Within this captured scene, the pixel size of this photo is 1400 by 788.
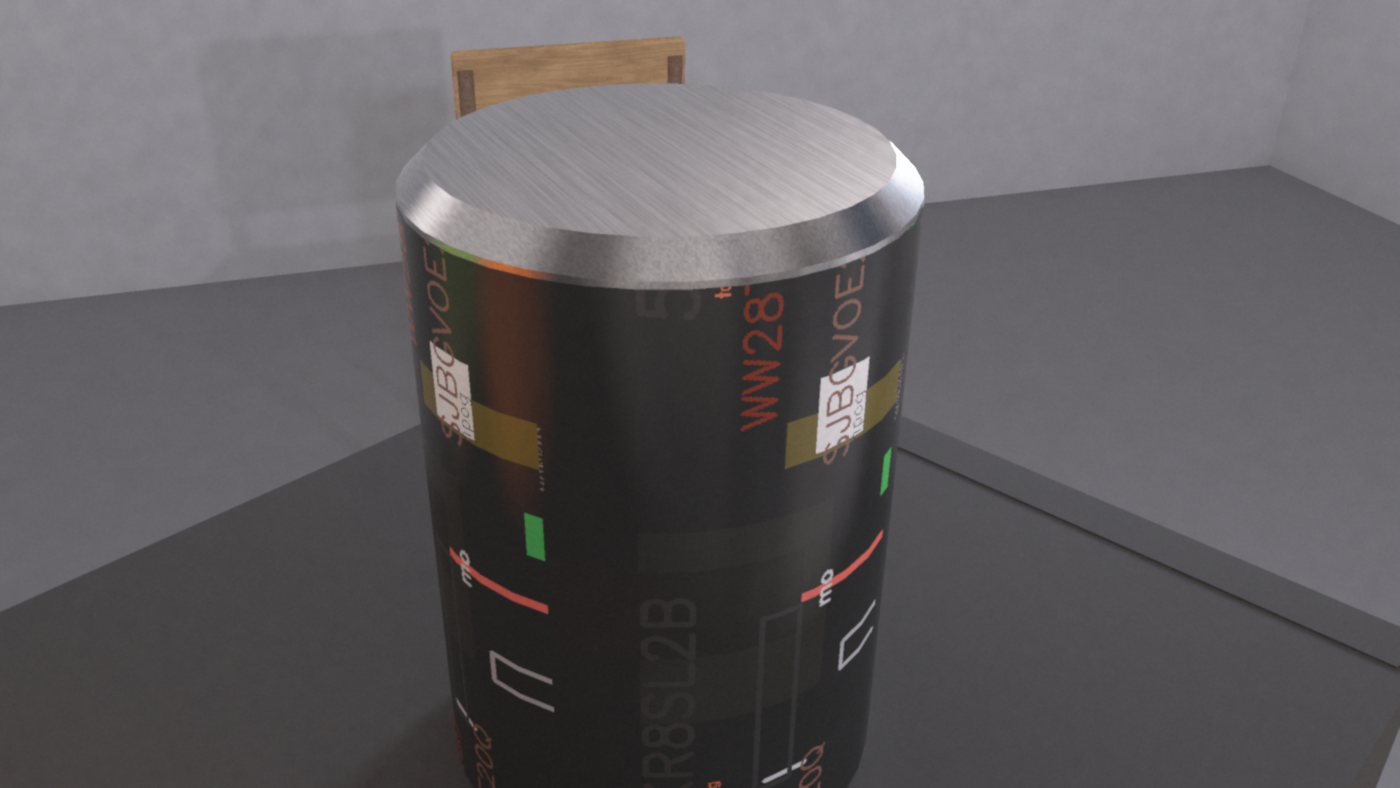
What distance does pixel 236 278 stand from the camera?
333.7 cm

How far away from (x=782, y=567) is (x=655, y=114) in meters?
0.071

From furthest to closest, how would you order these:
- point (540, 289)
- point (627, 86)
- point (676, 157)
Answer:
1. point (627, 86)
2. point (676, 157)
3. point (540, 289)

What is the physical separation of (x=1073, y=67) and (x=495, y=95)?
2319 mm

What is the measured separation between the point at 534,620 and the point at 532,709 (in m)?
0.017

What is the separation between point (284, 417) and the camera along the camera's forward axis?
8.891 ft

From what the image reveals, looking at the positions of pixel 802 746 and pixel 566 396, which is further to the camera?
pixel 802 746

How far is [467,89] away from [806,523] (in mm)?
2091

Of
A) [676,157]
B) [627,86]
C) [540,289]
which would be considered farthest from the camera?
[627,86]

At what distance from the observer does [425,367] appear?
0.170 m

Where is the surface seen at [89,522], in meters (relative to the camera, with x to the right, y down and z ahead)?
(-1.165, 0.245, 2.360)

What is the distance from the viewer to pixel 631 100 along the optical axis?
194 mm

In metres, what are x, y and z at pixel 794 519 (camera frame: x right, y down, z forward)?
(0.013, 0.017, 0.166)

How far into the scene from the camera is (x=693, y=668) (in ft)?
0.567

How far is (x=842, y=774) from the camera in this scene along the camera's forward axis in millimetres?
204

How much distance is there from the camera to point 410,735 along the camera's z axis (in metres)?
0.225

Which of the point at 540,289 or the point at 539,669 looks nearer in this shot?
the point at 540,289

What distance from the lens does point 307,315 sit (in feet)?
10.348

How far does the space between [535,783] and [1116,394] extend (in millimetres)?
2837

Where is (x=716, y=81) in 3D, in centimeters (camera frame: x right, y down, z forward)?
(4.7, -88.6, 350.3)

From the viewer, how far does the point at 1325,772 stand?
0.722 ft

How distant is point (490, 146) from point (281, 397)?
2.769m
